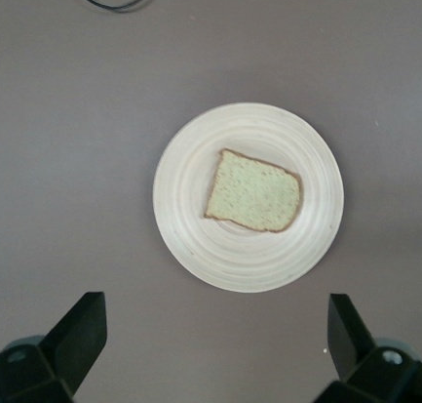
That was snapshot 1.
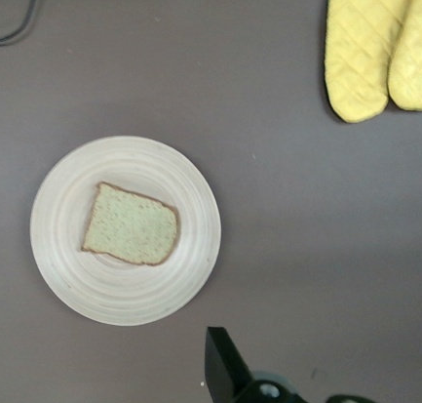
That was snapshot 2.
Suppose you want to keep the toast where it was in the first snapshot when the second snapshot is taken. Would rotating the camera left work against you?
no
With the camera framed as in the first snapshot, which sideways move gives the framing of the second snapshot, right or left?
right
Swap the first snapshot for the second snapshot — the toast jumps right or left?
left
